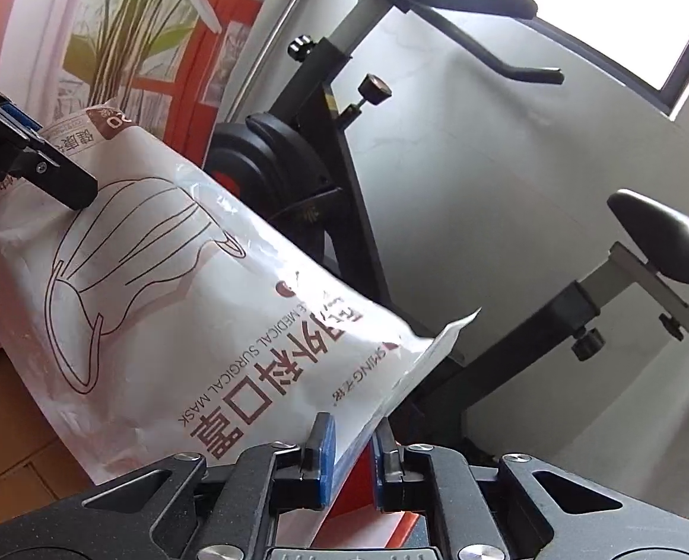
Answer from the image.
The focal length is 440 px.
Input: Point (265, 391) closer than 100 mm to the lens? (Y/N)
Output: N
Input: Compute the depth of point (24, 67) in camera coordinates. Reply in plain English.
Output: The camera is 386 mm from point (24, 67).
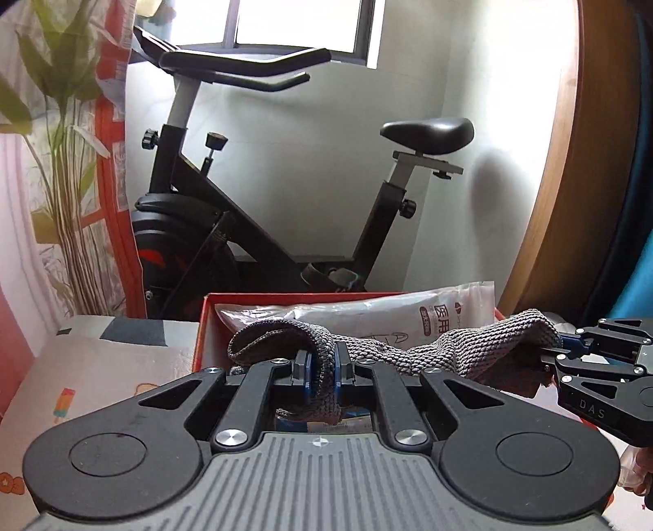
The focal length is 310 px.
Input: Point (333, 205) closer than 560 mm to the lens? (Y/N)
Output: N
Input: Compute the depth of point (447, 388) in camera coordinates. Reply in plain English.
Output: The camera is 78 mm from point (447, 388).
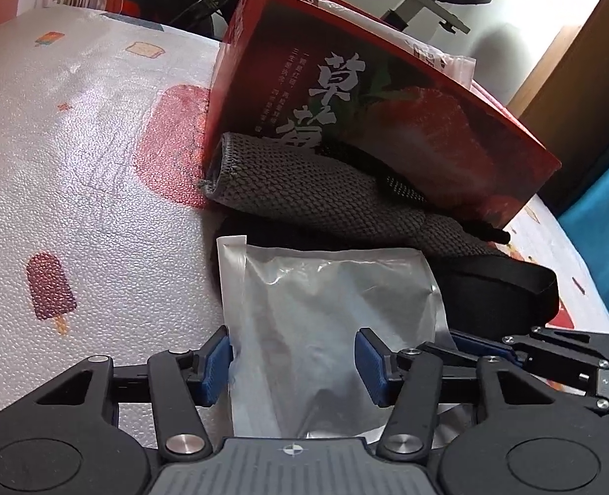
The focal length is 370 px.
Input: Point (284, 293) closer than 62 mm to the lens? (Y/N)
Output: N
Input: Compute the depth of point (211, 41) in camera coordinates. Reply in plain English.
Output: The camera is 455 mm from point (211, 41).
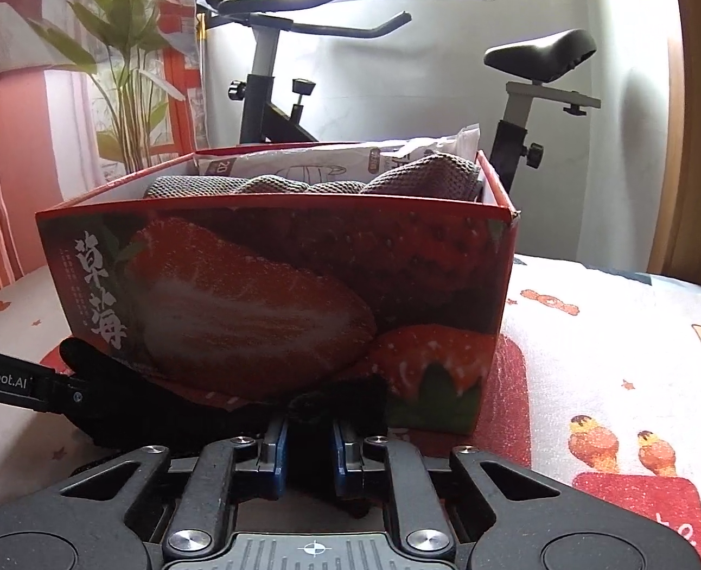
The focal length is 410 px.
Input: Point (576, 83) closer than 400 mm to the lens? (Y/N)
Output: N
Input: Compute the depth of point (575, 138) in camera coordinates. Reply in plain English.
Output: The camera is 926 mm from point (575, 138).
